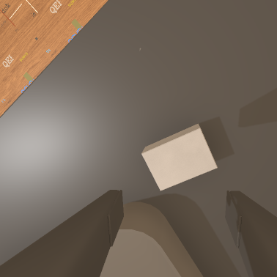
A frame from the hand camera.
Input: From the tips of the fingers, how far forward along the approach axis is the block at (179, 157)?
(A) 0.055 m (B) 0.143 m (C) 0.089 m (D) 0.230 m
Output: C
